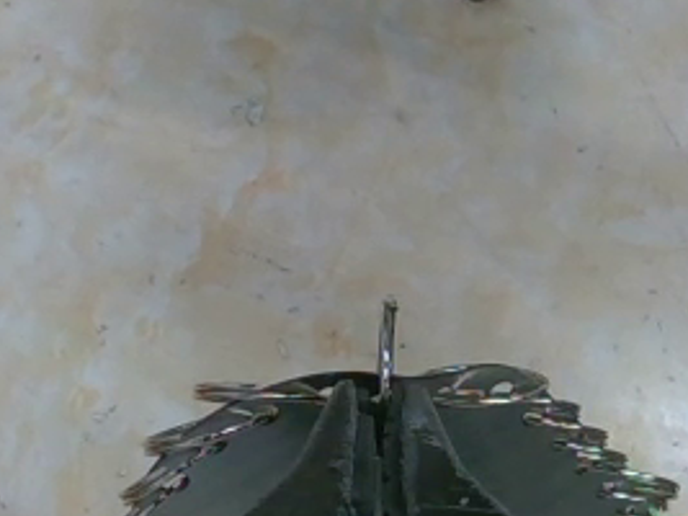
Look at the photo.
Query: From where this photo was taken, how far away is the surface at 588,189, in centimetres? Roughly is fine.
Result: It's about 32 cm away.
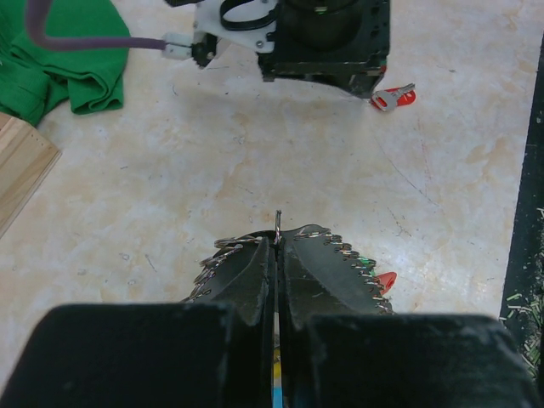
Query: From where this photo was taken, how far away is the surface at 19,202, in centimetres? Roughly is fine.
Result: It's about 31 cm away.
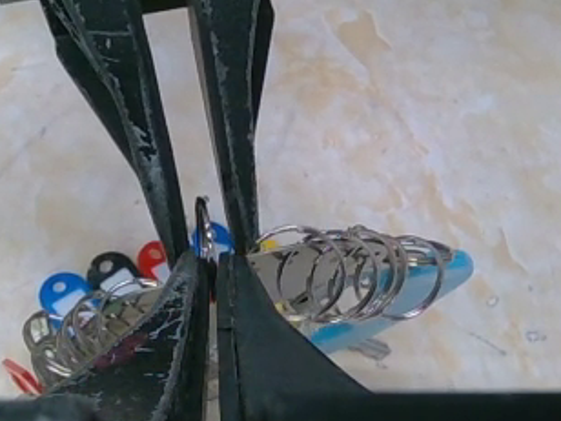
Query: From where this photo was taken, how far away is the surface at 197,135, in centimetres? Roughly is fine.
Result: It's about 36 cm away.
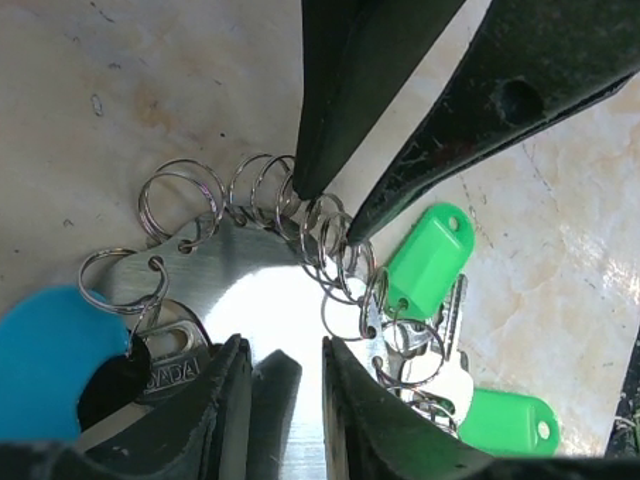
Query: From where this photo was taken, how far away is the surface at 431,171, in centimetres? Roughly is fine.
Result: It's about 12 cm away.
